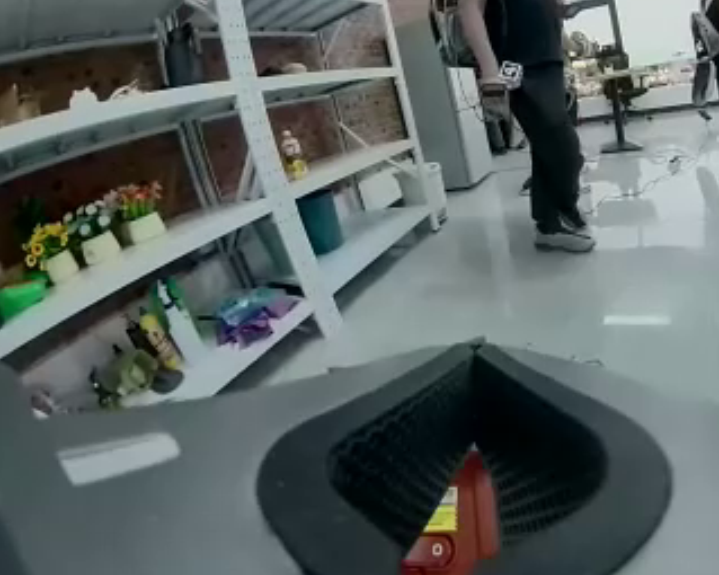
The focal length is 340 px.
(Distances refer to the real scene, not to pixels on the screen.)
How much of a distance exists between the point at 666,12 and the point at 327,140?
443.4 cm

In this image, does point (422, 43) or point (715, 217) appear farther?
point (422, 43)

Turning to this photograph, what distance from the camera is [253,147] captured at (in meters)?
1.08

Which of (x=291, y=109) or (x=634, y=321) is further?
(x=291, y=109)

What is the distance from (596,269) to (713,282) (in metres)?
0.43

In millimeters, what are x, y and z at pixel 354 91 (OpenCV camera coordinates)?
(-102, -1348, 2198)

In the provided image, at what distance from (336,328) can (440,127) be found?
69.04 inches

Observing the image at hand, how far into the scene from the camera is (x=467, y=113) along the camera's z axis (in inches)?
89.89

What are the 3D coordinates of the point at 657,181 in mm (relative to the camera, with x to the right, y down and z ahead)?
(1711, -545, 1416)

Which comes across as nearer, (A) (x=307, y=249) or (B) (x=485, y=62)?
(B) (x=485, y=62)

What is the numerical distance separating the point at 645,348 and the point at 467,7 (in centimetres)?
119.1

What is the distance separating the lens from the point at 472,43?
870mm

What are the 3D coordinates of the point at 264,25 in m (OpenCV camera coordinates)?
(-0.588, -1.275, 1.499)

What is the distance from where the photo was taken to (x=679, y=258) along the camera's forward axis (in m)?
0.89

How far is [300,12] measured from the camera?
1365mm

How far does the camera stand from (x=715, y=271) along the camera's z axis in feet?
2.45

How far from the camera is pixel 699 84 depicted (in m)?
1.52

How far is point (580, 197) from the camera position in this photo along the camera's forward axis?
5.410 feet

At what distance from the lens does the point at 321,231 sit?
1.64 metres

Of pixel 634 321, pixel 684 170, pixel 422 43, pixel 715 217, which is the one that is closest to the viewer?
pixel 634 321

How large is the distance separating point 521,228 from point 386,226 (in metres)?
0.71

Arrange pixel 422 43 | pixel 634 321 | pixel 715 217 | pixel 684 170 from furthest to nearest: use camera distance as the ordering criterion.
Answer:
pixel 422 43 > pixel 684 170 > pixel 715 217 > pixel 634 321

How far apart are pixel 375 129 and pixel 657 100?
388.9cm
